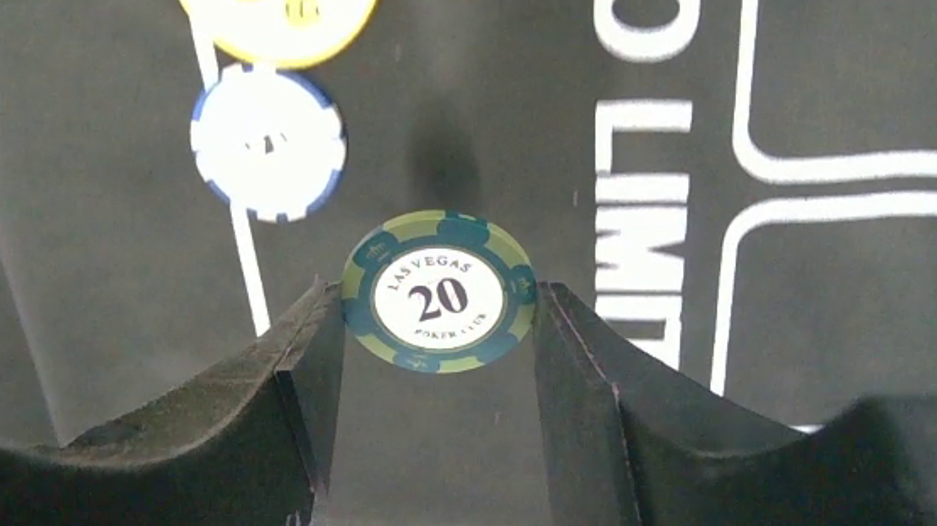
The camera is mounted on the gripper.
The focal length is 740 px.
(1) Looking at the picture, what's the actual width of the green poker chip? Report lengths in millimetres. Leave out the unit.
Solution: 38
